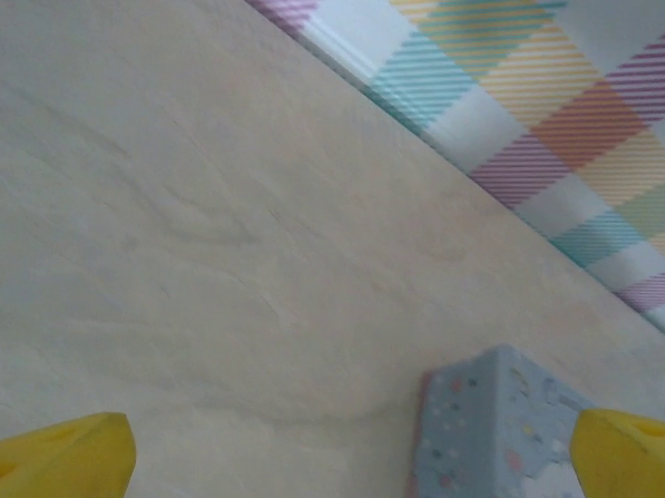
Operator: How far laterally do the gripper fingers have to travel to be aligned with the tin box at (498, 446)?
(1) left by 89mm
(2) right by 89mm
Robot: 2
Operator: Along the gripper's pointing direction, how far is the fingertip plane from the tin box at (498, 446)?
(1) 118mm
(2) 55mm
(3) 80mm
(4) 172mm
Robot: 1
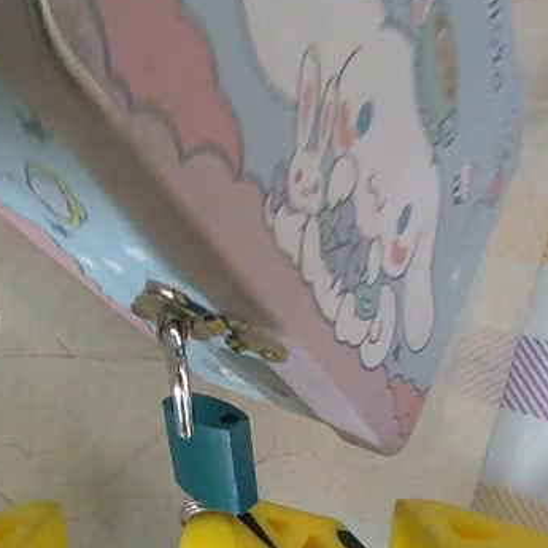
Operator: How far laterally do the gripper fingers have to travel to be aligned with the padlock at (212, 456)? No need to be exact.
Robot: left by 3mm
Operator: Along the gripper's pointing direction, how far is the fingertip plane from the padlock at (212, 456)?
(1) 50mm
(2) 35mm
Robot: 1
